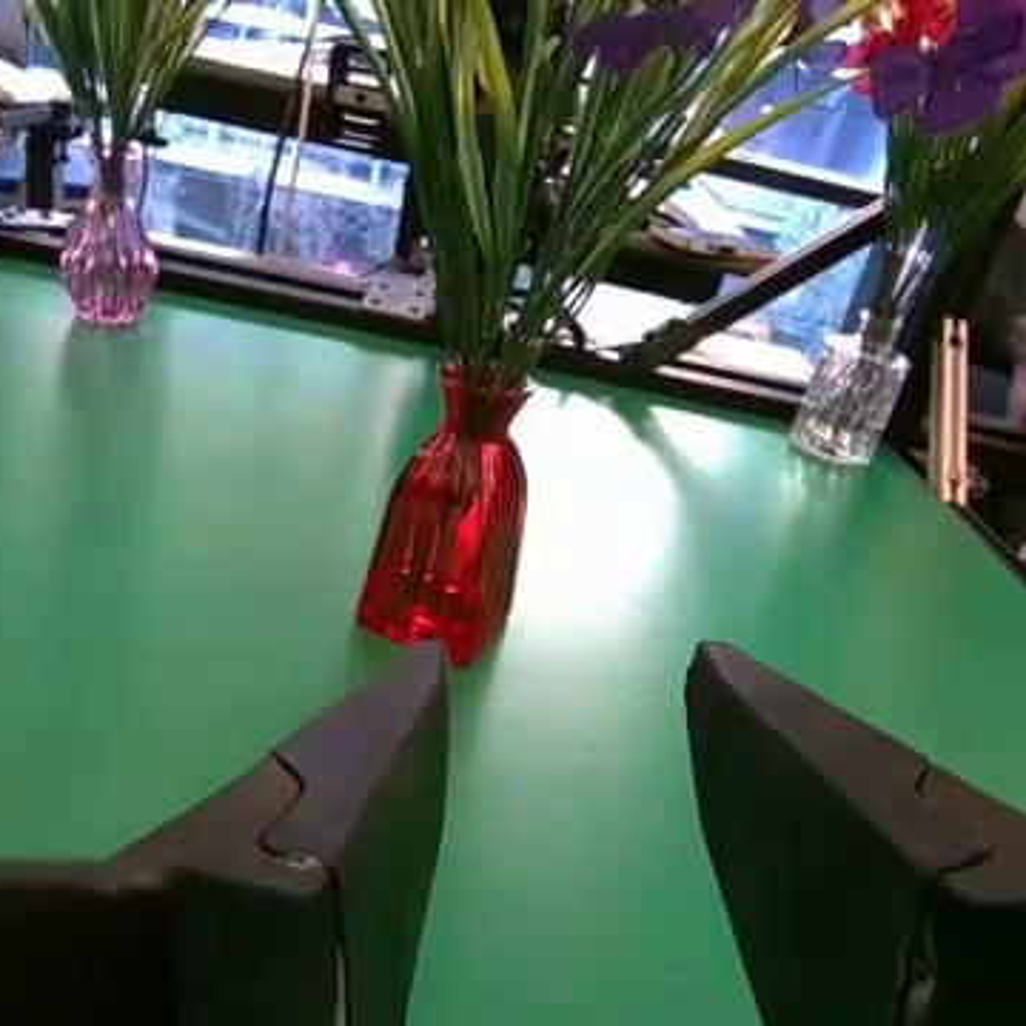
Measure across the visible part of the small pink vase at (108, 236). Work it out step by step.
Real span ≈ 11.4 cm
Endpoints: (108, 152), (108, 326)
Span in the image = 326 - 152 = 174 px
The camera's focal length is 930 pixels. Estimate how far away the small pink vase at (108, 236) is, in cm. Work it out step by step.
Depth = focal length × real span / span in the image = 930 × 11.4 / 174 = 60.9 cm
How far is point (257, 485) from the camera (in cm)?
47.6
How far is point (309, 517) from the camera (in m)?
0.460
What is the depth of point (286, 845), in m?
0.061
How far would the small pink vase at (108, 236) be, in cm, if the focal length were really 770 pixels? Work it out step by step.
Depth = focal length × real span / span in the image = 770 × 11.4 / 174 = 50.4 cm
